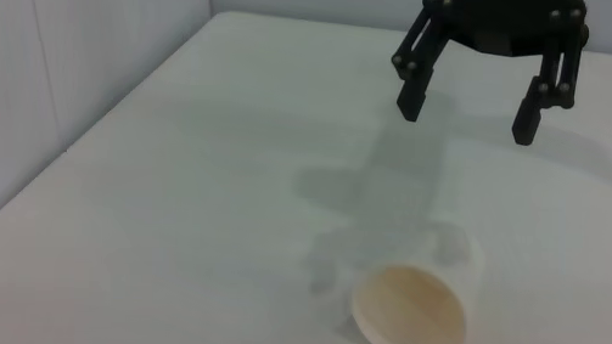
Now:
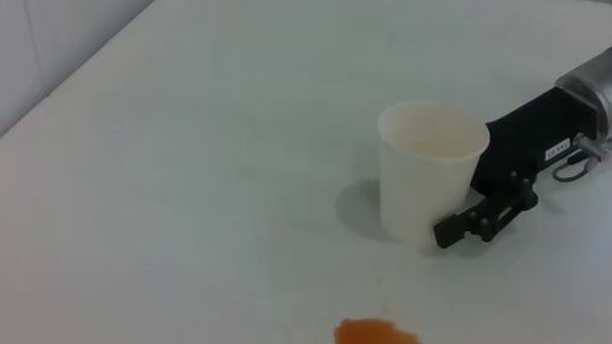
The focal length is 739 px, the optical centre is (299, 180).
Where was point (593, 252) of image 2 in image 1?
[604, 298]
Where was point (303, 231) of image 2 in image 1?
[316, 280]
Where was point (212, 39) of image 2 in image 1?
[224, 94]
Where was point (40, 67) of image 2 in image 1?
[59, 124]
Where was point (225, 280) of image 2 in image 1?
[239, 330]
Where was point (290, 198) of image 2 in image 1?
[302, 248]
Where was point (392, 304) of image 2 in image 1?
out of view
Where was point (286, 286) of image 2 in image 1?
[300, 335]
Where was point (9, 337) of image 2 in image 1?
out of view
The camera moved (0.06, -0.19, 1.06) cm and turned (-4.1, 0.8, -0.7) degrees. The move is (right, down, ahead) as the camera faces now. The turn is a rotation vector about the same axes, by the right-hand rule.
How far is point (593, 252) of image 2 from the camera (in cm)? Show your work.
In image 1: (604, 298)
Lens distortion: small
Without the rotation = (604, 298) rotated by (4.1, -0.8, 0.7) degrees = (588, 247)
Parallax in x = 588 - 593 = -5 px, too small to triangulate
Depth ≈ 52.5 cm
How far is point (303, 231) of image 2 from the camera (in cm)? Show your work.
In image 1: (316, 280)
Lens distortion: small
Without the rotation = (316, 280) rotated by (4.1, -0.8, 0.7) degrees = (305, 227)
Parallax in y = 227 - 231 = -4 px, too small to triangulate
Depth ≈ 52.5 cm
